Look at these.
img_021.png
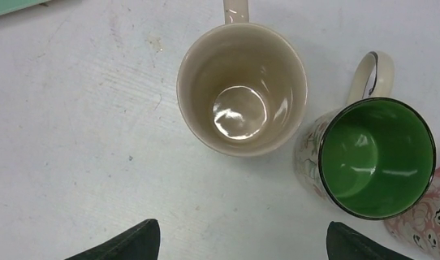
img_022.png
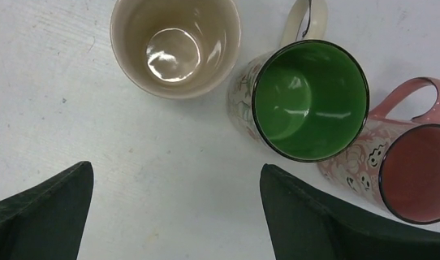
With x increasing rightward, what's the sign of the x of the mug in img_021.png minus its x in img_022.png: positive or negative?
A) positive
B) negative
A

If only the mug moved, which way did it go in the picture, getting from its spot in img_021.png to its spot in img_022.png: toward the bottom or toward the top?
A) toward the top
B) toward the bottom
A

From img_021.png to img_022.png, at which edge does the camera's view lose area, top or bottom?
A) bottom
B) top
B

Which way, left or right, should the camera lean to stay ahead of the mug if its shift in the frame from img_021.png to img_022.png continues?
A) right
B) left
B

